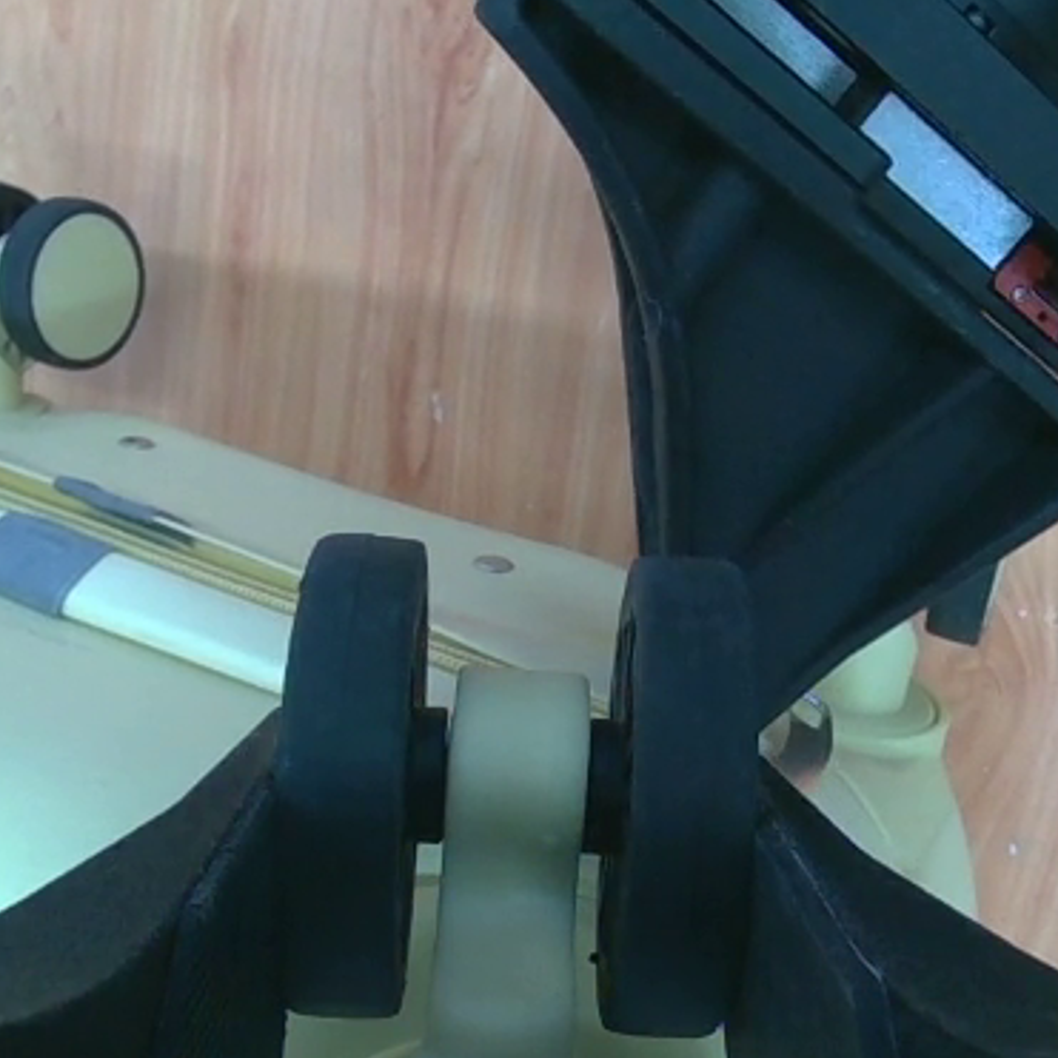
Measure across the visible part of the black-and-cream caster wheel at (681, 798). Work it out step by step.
Actual size ≈ 1.2 cm
Edges: (625, 795), (756, 803)
Size in the image = sqrt((756 - 625)^2 + (803 - 795)^2) = 131 px
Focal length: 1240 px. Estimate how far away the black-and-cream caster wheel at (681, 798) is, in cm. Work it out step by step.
Depth = focal length * actual size / size in the image = 1240 * 1.2 / 131 = 11.4 cm
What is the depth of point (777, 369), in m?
0.162
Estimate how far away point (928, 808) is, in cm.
25.6
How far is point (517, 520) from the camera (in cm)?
41.3
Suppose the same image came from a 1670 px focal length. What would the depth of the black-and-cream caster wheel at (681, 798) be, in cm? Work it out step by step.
Depth = focal length * actual size / size in the image = 1670 * 1.2 / 131 = 15.3 cm
